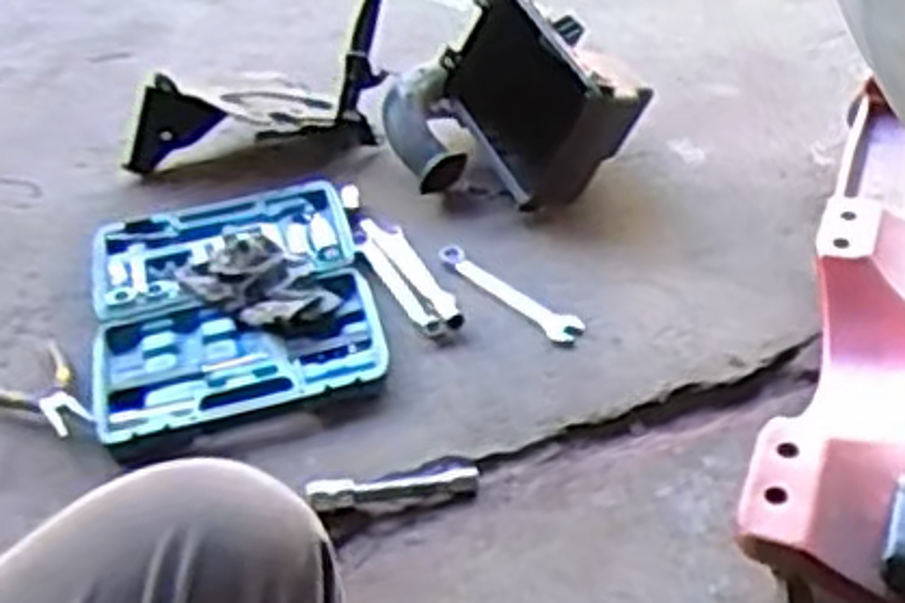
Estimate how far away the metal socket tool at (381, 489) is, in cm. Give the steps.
Opposite edges: (305, 499), (479, 481)
True size across the line of sight ≈ 15.8 cm
Size in the image = sqrt((479 - 305)^2 + (499 - 481)^2) = 175 px
Focal length ≈ 1250 px
Depth = focal length * true size / size in the image = 1250 * 15.8 / 175 = 112.9 cm
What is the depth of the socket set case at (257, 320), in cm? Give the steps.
Opposite edges: (87, 399), (379, 312)
True size across the line of sight ≈ 32.9 cm
Size in the image = sqrt((379 - 87)^2 + (399 - 312)^2) = 305 px
Depth = focal length * true size / size in the image = 1250 * 32.9 / 305 = 134.8 cm
